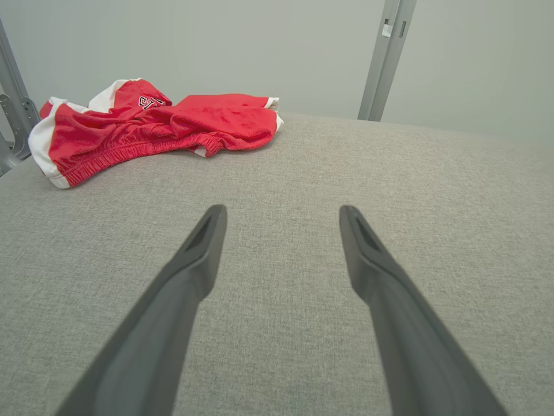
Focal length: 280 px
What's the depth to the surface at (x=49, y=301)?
about 187 mm
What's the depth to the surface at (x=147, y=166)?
about 307 mm
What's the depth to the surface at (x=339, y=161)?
about 335 mm
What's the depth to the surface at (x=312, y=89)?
about 751 mm
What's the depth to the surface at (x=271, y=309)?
about 195 mm
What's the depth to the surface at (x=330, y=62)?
about 708 mm
